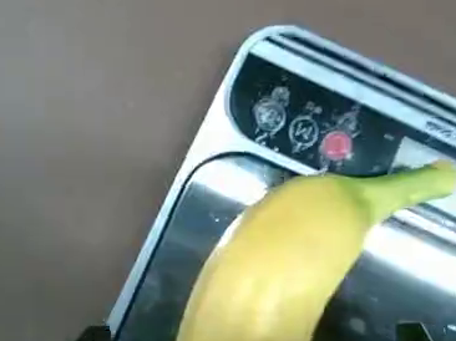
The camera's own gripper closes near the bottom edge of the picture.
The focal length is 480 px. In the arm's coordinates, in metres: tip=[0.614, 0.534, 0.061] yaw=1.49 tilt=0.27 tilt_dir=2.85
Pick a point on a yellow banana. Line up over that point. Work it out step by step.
Yellow banana: pixel (273, 295)
Spot straight below the gripper: (259, 327)
Error right in the image ≈ 0.004 m
Error up in the image ≈ 0.013 m
Image right, in the arm's axes = (cos(yaw), sin(yaw)) = (cos(1.49), sin(1.49)) = (0.081, 0.997)
Image up, in the arm's axes = (-sin(yaw), cos(yaw)) = (-0.997, 0.081)
Move = error right × image right + error up × image up = 0.004 × (0.081, 0.997) + 0.013 × (-0.997, 0.081) = (-0.013, 0.005) m
New position = tip + move = (0.614, 0.534) + (-0.013, 0.005) = (0.601, 0.539) m
Distance to move = √((-0.013)² + 0.005²) = 0.014 m
Lined up already (within 0.02 m)? 0.014 < 0.02, so yes
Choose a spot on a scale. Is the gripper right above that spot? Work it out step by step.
Scale: pixel (409, 157)
Spot straight below the gripper: (259, 327)
Error right in the image ≈ 0.061 m
Error up in the image ≈ 0.060 m
Image right, in the arm's axes = (cos(yaw), sin(yaw)) = (cos(1.49), sin(1.49)) = (0.081, 0.997)
Image up, in the arm's axes = (-sin(yaw), cos(yaw)) = (-0.997, 0.081)
Move = error right × image right + error up × image up = 0.061 × (0.081, 0.997) + 0.060 × (-0.997, 0.081) = (-0.055, 0.066) m
New position = tip + move = (0.614, 0.534) + (-0.055, 0.066) = (0.559, 0.600) m
Distance to move = √((-0.055)² + 0.066²) = 0.086 m
Lined up (within 0.02 m)? 0.086 ≥ 0.02, so no
